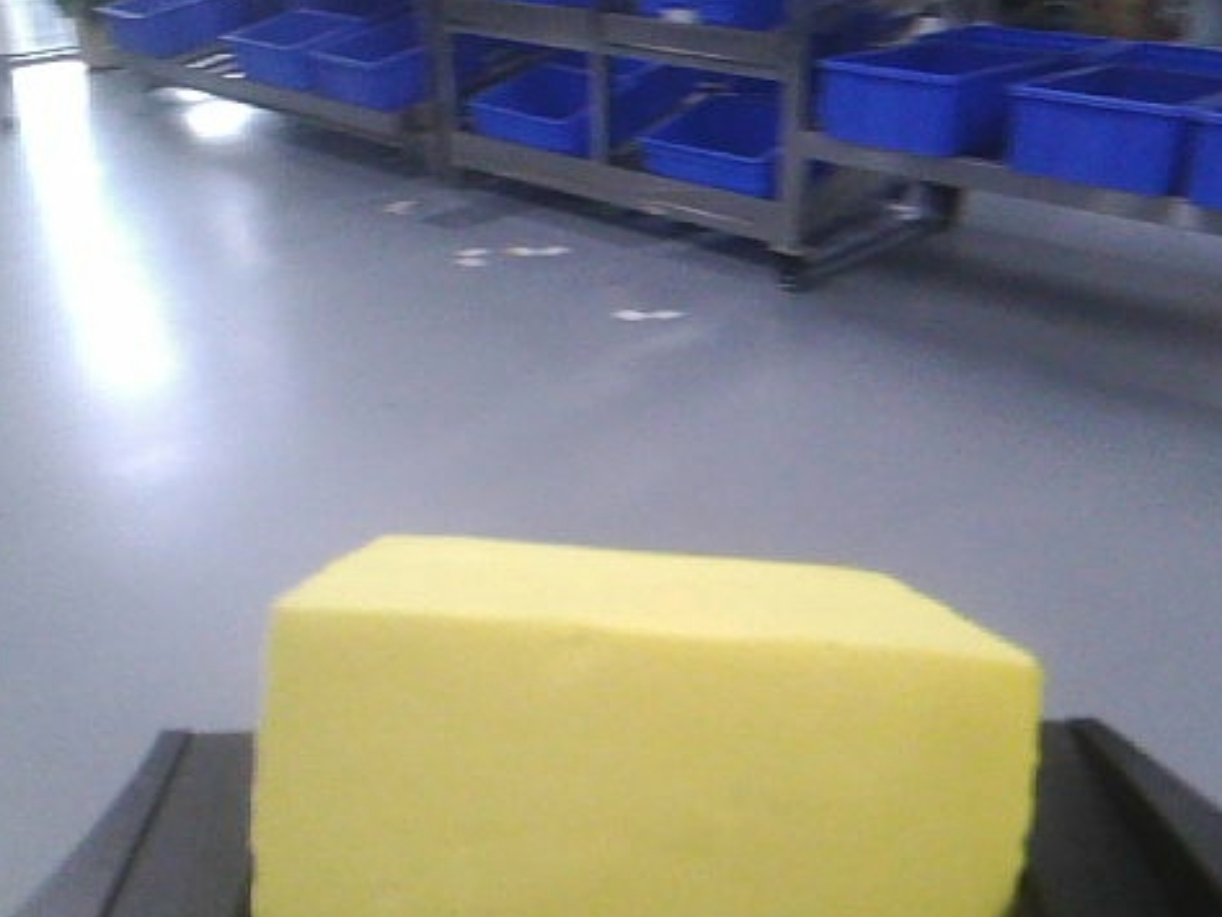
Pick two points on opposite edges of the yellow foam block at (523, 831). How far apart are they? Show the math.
Real size ≈ 5.5 cm
Endpoints: (251, 831), (1029, 831)
Size in pixels = 1029 - 251 = 778 px
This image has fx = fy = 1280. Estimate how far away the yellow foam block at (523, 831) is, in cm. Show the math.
Distance = focal length · real size / size in pixels = 1280 · 5.5 / 778 = 9.0 cm
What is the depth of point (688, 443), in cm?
228.4
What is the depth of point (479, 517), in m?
2.070
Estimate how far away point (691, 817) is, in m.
0.089
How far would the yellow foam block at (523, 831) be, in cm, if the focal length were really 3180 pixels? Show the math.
Distance = focal length · real size / size in pixels = 3180 · 5.5 / 778 = 22.5 cm
